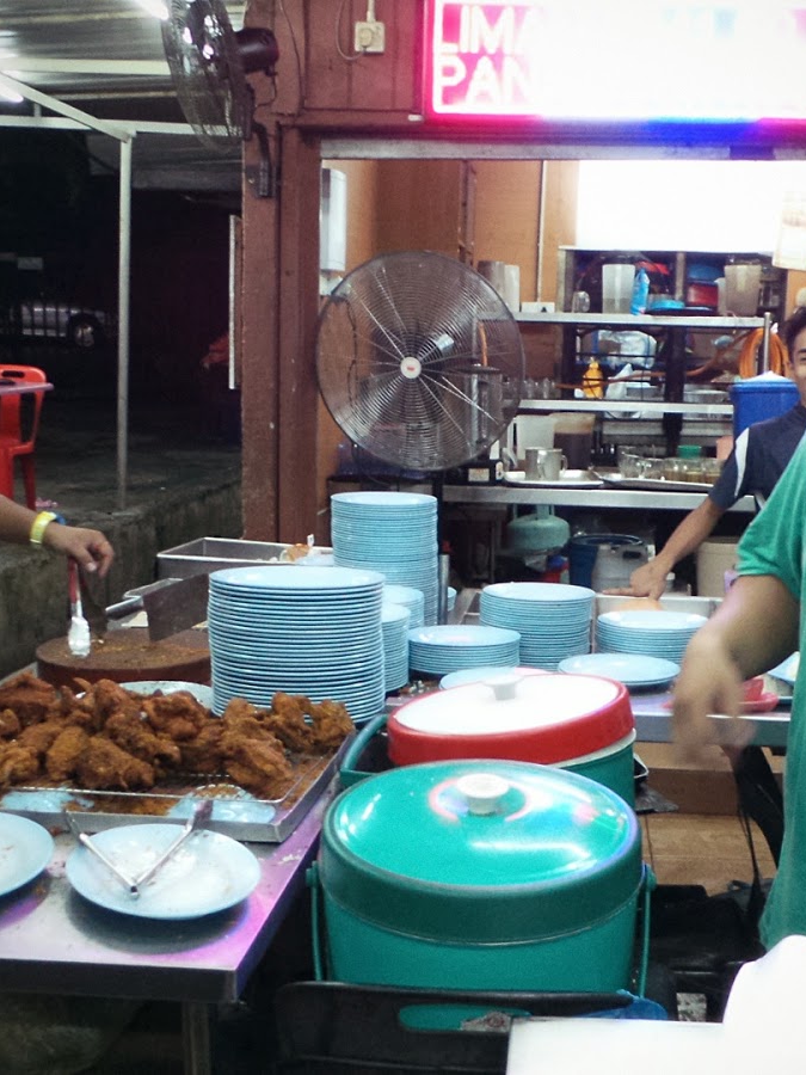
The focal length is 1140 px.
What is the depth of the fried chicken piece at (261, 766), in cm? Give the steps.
Endpoints: (223, 765), (291, 765)
Real size ≈ 12.0 cm
Size in pixels = 291 - 223 = 68 px
Distance = focal length * real size / size in pixels = 1140 * 12.0 / 68 = 201.2 cm
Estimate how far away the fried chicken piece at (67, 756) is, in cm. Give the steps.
Endpoints: (78, 726), (51, 779)
Real size ≈ 10.7 cm
Size in pixels = sqrt((78 - 51)^2 + (779 - 726)^2) = 59 px
Distance = focal length * real size / size in pixels = 1140 * 10.7 / 59 = 206.7 cm
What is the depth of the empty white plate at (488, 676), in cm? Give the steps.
Endpoints: (438, 686), (546, 669)
Real size ≈ 23.9 cm
Size in pixels = sqrt((546 - 438)^2 + (686 - 669)^2) = 109 px
Distance = focal length * real size / size in pixels = 1140 * 23.9 / 109 = 250.0 cm
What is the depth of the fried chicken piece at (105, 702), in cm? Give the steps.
Endpoints: (79, 706), (141, 706)
Real size ≈ 11.7 cm
Size in pixels = 141 - 79 = 62 px
Distance = focal length * real size / size in pixels = 1140 * 11.7 / 62 = 215.1 cm
